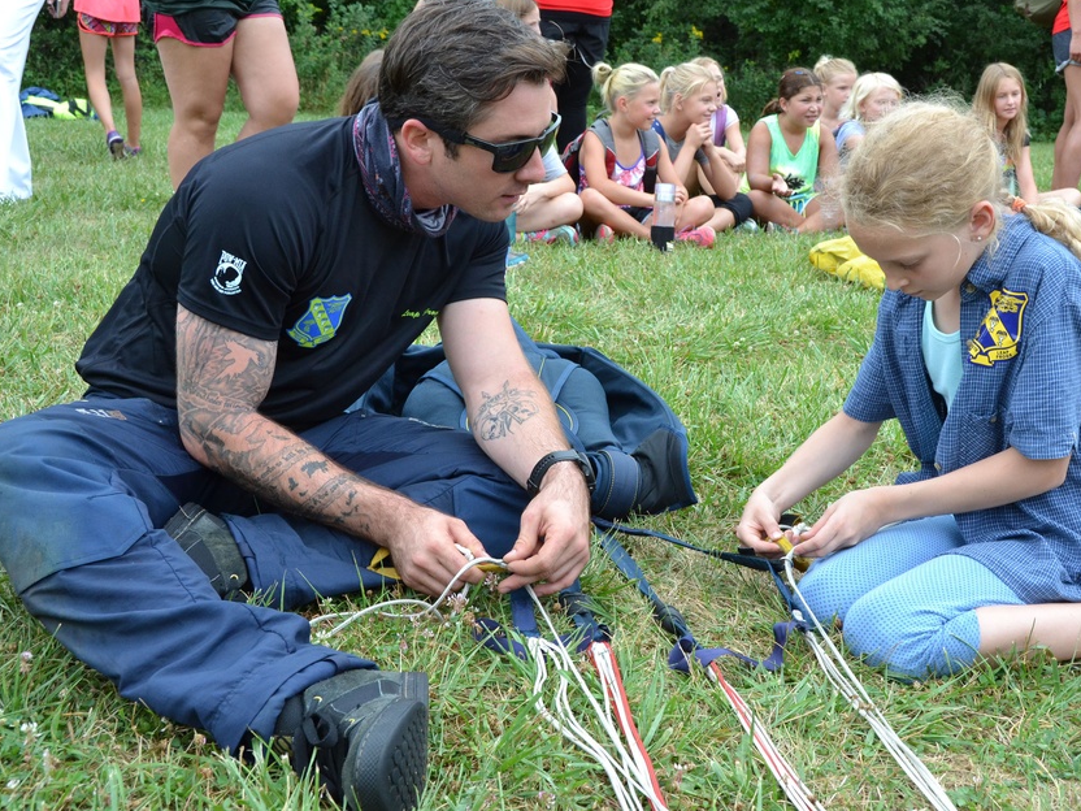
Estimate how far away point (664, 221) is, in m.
6.449
